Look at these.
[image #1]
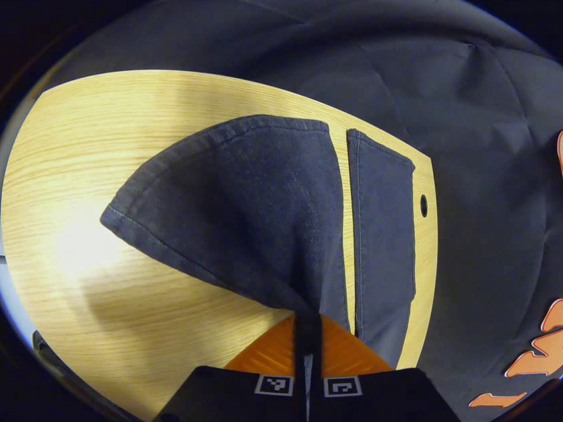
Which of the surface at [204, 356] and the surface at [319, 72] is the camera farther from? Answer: the surface at [319, 72]
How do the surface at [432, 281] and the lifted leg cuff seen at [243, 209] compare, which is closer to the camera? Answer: the lifted leg cuff seen at [243, 209]
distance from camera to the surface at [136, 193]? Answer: about 11.3 centimeters
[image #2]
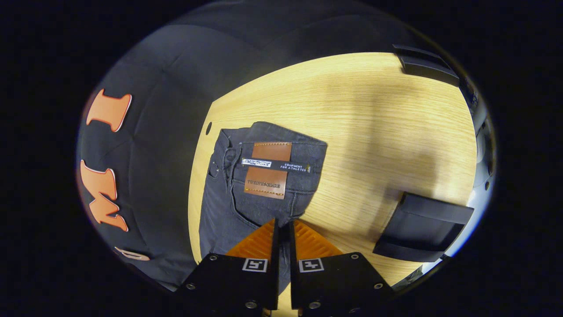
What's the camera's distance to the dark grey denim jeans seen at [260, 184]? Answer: about 16.8 centimeters
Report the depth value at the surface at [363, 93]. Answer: about 11.2 centimeters
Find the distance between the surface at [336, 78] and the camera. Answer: about 13.6 centimeters
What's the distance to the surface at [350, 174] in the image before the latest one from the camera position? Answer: about 26.1 centimeters
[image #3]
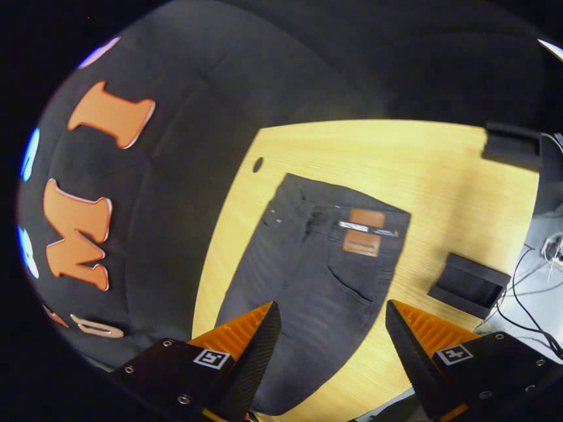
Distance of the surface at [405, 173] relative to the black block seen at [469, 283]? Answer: about 17.6 centimeters
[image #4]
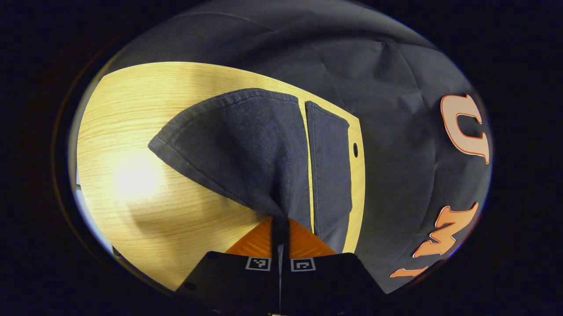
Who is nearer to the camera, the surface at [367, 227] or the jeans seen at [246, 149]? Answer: the jeans seen at [246, 149]
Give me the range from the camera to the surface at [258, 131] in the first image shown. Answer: about 16.8 centimeters
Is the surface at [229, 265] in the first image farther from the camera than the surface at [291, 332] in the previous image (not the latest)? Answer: no
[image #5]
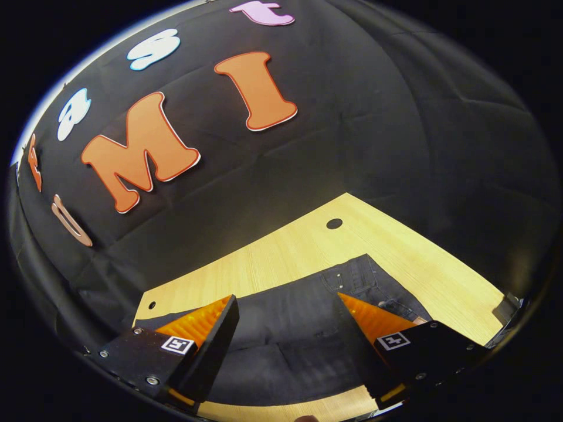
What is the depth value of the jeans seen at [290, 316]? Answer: about 33.6 centimeters
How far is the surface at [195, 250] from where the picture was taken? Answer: about 62.2 centimeters
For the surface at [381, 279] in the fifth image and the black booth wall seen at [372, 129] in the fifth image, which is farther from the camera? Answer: the black booth wall seen at [372, 129] in the fifth image
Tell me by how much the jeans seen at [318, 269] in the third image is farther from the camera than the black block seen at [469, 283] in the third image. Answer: about 16.0 centimeters
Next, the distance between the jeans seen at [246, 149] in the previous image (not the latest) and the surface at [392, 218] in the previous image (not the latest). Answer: about 70.5 centimeters
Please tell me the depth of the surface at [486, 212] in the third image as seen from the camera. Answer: about 13.7 centimeters
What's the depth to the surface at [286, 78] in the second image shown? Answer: about 20.7 centimeters
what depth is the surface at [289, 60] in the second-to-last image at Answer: about 50.9 centimeters
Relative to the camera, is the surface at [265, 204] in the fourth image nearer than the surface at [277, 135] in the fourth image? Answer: yes
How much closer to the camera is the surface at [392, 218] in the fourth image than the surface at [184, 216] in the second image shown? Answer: 11.2 centimeters
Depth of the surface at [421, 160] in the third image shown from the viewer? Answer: about 22.1 centimeters
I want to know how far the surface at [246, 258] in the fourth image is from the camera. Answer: about 6.3 centimeters
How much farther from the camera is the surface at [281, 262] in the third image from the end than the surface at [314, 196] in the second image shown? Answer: 22.5 centimeters
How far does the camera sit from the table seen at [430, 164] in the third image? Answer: about 20.9 centimeters
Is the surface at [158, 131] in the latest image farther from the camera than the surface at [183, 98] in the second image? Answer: no
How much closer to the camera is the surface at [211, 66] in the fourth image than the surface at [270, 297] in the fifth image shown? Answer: 28.7 centimeters
